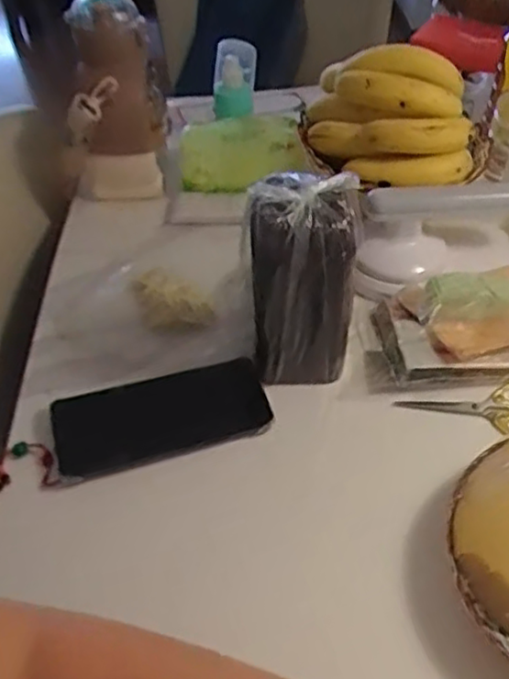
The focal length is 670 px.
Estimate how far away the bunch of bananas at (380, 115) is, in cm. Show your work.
Opposite edges: (305, 125), (474, 125)
Physical size ≈ 17.1 cm
Size in the image = 474 - 305 = 169 px
Depth = focal length × physical size / size in the image = 670 × 17.1 / 169 = 67.8 cm
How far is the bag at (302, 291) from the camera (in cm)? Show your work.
Opposite edges: (301, 172), (295, 385)
Physical size ≈ 16.6 cm
Size in the image = √((301 - 295)² + (385 - 172)²) = 213 px
Depth = focal length × physical size / size in the image = 670 × 16.6 / 213 = 52.2 cm
